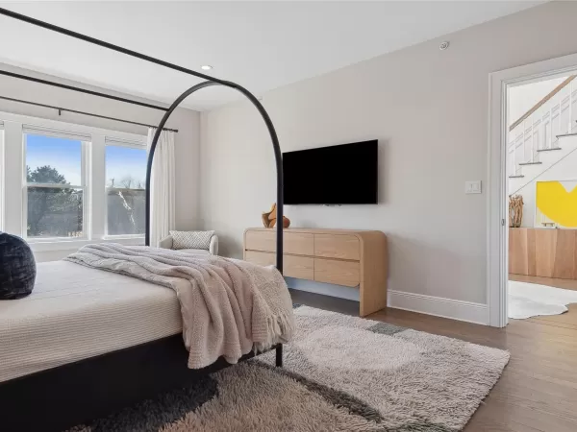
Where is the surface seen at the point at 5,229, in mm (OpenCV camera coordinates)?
(-3035, 150, 3710)

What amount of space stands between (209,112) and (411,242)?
3578 mm

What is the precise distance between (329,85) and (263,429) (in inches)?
139

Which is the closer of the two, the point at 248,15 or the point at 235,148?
the point at 248,15

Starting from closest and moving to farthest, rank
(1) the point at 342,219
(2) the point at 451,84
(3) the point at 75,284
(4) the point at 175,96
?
(3) the point at 75,284 → (2) the point at 451,84 → (1) the point at 342,219 → (4) the point at 175,96

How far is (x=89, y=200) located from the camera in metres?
4.42

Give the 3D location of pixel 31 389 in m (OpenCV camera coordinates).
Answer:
(-0.85, 0.57, 1.15)

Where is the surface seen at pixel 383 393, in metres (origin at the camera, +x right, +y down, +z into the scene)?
(0.47, 0.89, 1.84)

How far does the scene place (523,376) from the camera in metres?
2.11

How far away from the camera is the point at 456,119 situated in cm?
324

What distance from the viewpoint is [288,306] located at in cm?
192

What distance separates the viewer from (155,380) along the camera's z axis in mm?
1483

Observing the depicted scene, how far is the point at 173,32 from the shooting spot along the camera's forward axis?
313 cm

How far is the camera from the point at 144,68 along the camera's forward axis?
152 inches

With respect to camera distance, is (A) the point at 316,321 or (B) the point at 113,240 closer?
(A) the point at 316,321

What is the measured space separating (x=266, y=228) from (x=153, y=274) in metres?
2.53

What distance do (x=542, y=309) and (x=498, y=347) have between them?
1.33 m

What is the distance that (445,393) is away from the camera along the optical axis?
1857mm

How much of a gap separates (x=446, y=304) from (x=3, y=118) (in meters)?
4.78

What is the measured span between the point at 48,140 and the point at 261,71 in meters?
2.61

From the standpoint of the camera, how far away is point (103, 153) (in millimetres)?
4531

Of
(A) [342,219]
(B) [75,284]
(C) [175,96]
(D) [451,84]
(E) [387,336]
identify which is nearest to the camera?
(B) [75,284]
